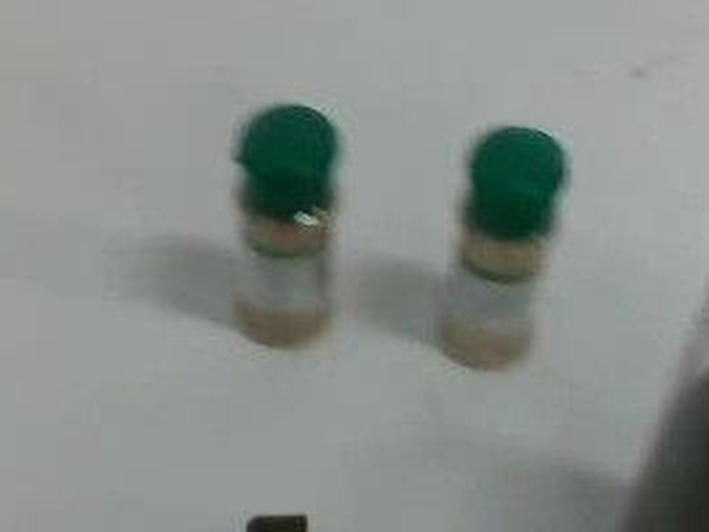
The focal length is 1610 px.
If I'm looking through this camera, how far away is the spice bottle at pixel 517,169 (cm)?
Approximately 55.8 centimetres.
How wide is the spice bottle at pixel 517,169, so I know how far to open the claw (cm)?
Around 3.1 centimetres across.
